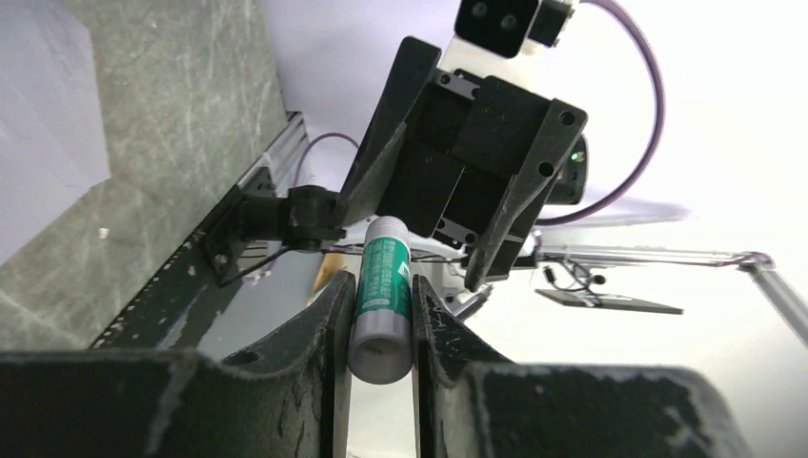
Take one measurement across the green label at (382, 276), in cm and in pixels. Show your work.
Real span ~ 1.6 cm
Opposite edges: (360, 276), (409, 278)
Span in pixels = sqrt((409 - 360)**2 + (278 - 276)**2) = 49 px
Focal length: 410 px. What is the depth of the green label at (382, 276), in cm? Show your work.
Depth = focal length * real span / span in pixels = 410 * 1.6 / 49 = 13.4 cm
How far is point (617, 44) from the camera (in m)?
0.694
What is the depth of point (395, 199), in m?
0.247
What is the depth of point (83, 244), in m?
0.345
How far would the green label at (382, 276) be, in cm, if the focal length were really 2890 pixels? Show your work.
Depth = focal length * real span / span in pixels = 2890 * 1.6 / 49 = 94.4 cm
